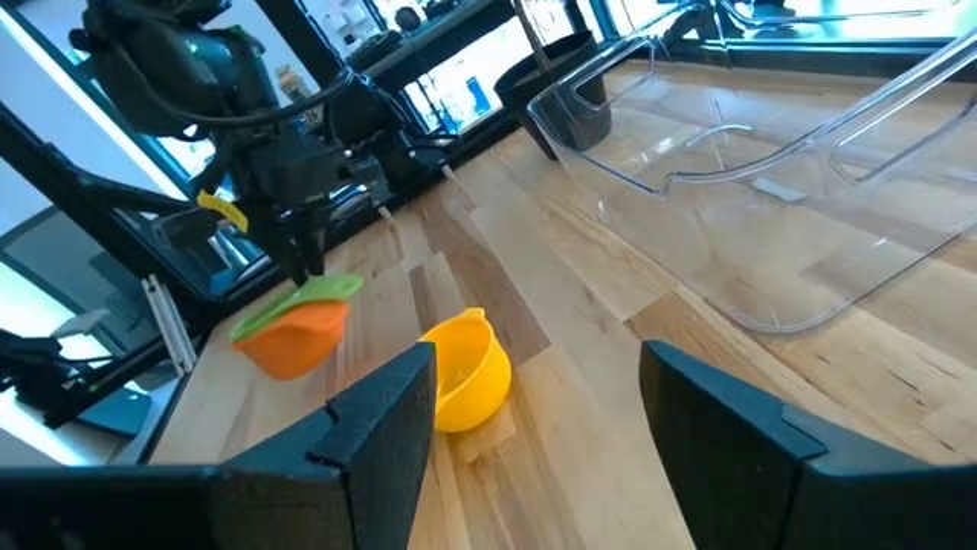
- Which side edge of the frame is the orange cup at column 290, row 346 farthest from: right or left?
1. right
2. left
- 1.
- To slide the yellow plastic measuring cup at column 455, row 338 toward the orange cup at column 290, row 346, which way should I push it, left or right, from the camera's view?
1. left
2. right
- 1.
